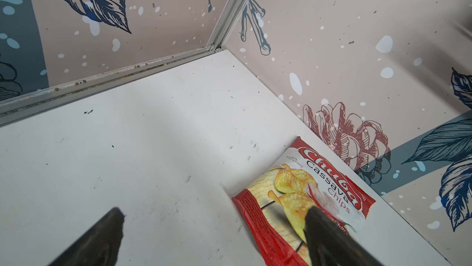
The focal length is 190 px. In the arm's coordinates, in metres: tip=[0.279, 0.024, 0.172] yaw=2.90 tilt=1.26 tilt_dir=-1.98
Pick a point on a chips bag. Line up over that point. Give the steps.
Chips bag: pixel (302, 183)
Spot straight below the gripper: (139, 261)
Gap right in the picture ≈ 0.227 m
Gap up in the picture ≈ 0.101 m
Picture right, in the arm's axes = (cos(yaw), sin(yaw)) = (cos(2.90), sin(2.90)) = (-0.971, 0.239)
Picture up, in the arm's axes = (-sin(yaw), cos(yaw)) = (-0.239, -0.971)
Move = gap right × picture right + gap up × picture up = 0.227 × (-0.971, 0.239) + 0.101 × (-0.239, -0.971) = (-0.245, -0.044) m
Target = tip + move = (0.279, 0.024) + (-0.245, -0.044) = (0.034, -0.020) m
Distance to move = √((-0.245)² + (-0.044)²) = 0.249 m
Lined up before moving (within 0.02 m)? 0.249 ≥ 0.02, so no
